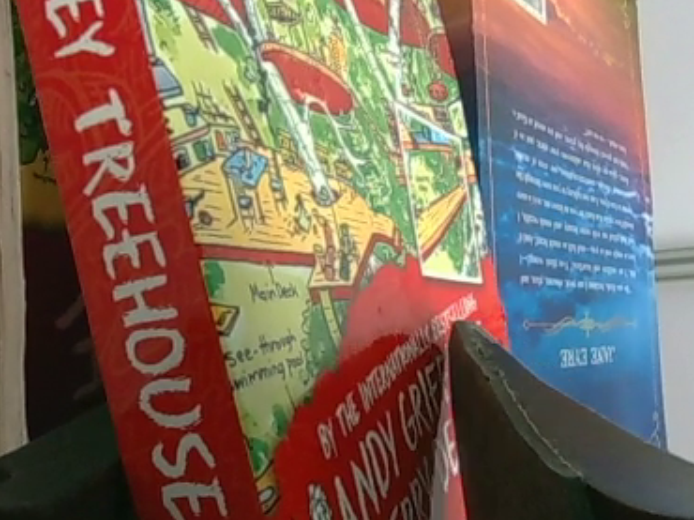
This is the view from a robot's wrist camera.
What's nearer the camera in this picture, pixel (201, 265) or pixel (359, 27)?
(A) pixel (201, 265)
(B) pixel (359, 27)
(A) pixel (201, 265)
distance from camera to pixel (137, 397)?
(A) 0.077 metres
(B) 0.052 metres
(A) 0.077 metres
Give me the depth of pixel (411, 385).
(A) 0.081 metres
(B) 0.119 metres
(B) 0.119 metres
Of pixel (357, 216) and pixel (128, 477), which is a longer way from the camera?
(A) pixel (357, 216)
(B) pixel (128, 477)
(A) pixel (357, 216)
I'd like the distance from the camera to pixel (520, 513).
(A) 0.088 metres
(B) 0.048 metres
(A) 0.088 metres
